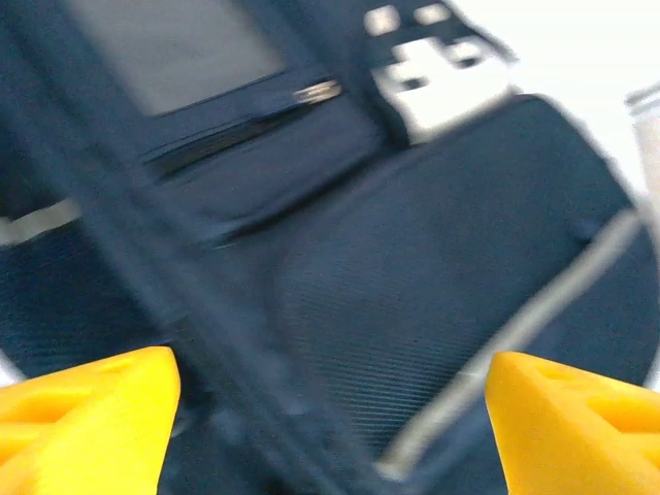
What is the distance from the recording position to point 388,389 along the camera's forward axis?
0.173 m

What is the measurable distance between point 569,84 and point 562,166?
15.48 inches

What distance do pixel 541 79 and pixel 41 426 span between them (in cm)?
61.1

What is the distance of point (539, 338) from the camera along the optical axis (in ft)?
0.688

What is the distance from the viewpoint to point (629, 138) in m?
0.622

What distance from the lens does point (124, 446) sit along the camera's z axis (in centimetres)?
7.3

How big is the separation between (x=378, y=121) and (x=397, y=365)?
13.6cm

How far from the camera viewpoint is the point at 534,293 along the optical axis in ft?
0.728

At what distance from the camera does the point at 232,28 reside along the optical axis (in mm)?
211

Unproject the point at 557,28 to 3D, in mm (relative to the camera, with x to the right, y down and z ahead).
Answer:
(316, -300, 551)

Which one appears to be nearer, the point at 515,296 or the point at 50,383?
the point at 50,383

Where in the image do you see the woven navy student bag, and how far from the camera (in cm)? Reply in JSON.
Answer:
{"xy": [414, 299], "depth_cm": 18.8}

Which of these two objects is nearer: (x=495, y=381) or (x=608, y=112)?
(x=495, y=381)

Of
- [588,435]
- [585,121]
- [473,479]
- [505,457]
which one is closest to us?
[588,435]

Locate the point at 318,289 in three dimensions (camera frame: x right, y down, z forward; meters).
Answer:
(-0.004, 0.018, 0.170)

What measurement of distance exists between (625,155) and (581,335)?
0.522 m

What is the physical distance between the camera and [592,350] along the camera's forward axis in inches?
8.82

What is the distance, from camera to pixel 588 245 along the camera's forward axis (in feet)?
0.818
